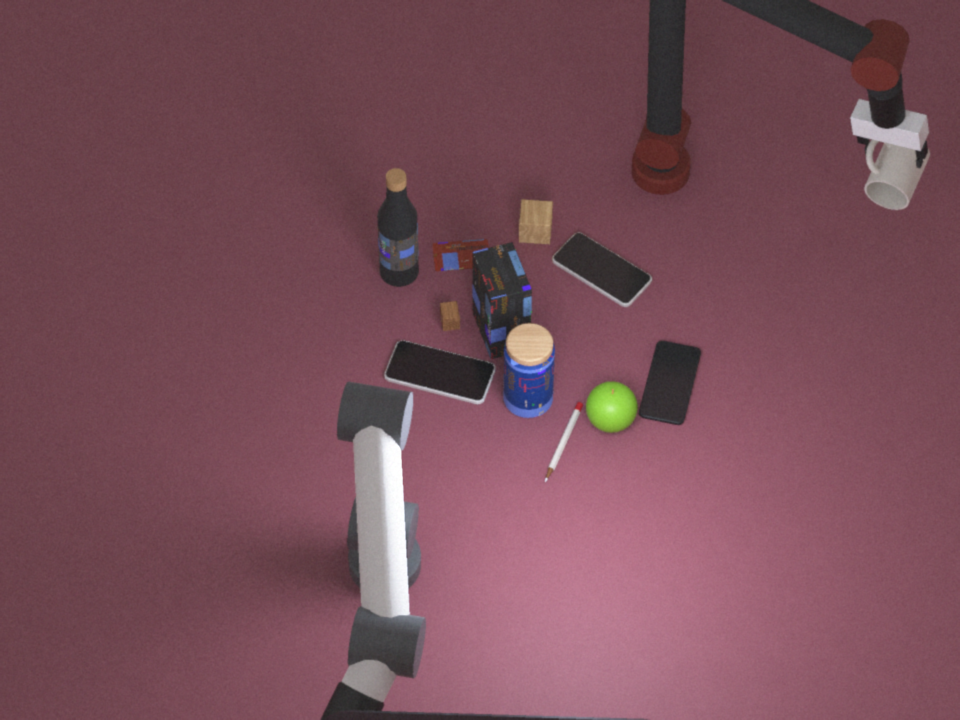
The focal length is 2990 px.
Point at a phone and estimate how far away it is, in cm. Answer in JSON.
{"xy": [440, 372], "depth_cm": 445.3}
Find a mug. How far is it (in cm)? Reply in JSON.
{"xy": [892, 175], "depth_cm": 447.0}
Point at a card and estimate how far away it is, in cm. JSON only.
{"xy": [456, 254], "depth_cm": 458.9}
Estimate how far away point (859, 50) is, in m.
4.256
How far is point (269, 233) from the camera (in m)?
4.613
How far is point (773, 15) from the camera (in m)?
4.260
